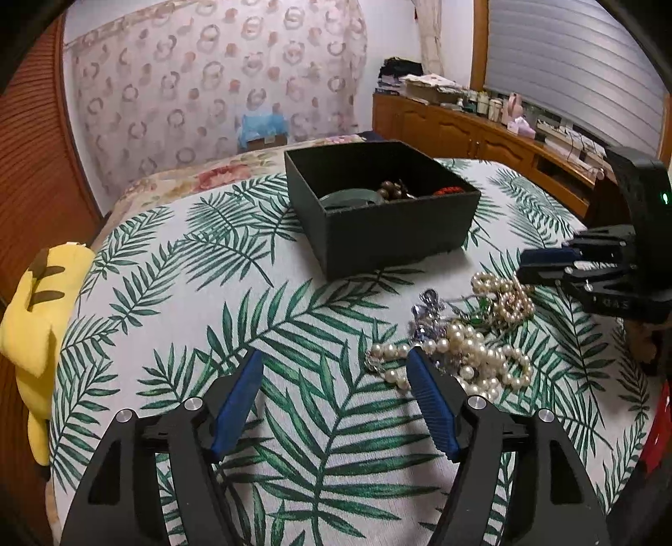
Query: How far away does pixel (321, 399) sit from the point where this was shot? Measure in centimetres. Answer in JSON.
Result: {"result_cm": 12.7}
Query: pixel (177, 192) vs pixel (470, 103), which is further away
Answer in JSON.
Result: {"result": "pixel (470, 103)"}
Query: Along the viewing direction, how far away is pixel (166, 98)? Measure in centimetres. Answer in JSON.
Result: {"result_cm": 117.9}
